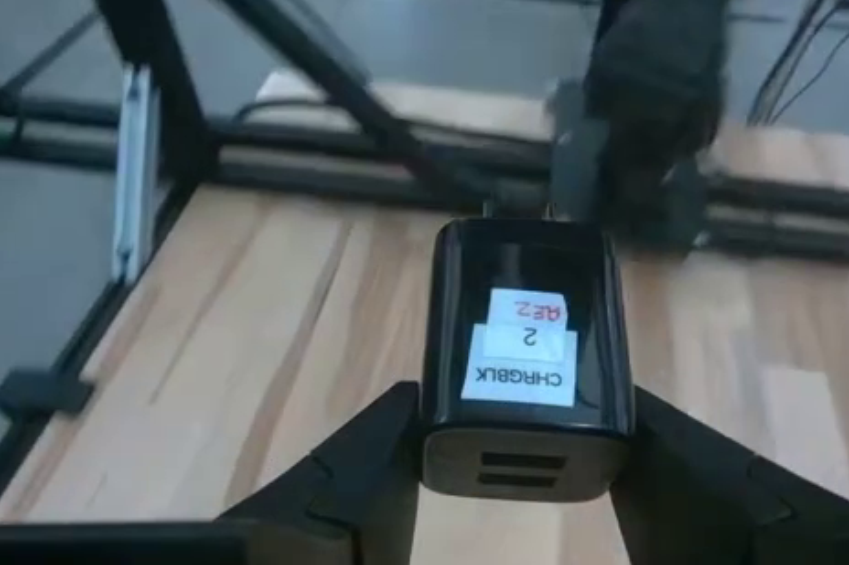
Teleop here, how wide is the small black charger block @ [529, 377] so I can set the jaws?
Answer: 2.9cm
